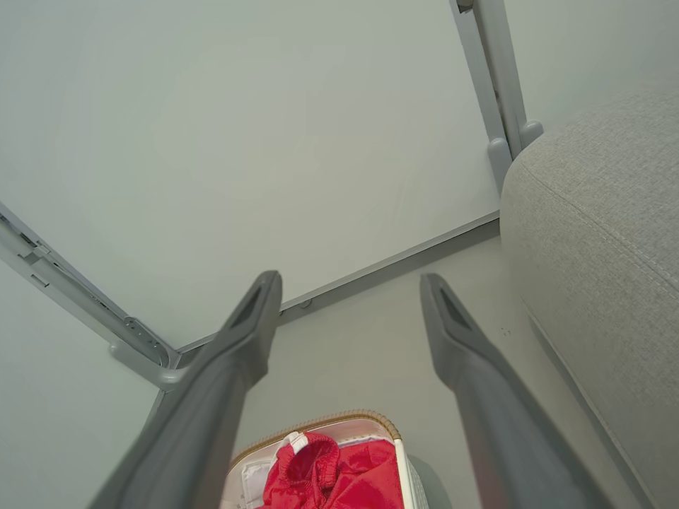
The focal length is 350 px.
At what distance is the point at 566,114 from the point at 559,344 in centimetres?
50.4

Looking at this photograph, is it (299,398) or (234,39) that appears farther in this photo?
(299,398)

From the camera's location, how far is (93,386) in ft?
2.33

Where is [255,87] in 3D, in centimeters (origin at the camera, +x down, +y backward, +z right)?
(-29.7, -63.4, -14.8)

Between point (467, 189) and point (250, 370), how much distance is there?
2.462 feet

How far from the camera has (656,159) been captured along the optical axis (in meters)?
0.28

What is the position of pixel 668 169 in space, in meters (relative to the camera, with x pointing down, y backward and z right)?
(-0.068, -0.270, 0.263)

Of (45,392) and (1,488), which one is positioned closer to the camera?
(1,488)

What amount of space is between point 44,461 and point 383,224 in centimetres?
79.7

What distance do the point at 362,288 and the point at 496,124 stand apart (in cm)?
48.2

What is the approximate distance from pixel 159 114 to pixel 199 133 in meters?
0.07

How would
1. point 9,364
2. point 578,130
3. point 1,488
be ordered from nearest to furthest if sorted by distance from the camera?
point 578,130
point 1,488
point 9,364

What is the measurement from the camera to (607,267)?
27.4cm

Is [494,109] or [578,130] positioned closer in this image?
[578,130]

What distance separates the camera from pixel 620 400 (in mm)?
279

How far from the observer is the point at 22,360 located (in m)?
0.61

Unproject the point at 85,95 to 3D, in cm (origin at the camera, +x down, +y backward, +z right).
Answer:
(-28.2, -61.9, -45.0)

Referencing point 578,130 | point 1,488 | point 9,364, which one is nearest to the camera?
point 578,130

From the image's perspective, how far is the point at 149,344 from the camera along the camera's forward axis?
0.93 meters

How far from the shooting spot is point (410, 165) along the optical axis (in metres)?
0.72

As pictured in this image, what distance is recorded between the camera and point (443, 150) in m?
0.71

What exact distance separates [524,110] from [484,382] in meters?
0.75

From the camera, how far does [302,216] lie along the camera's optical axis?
769mm
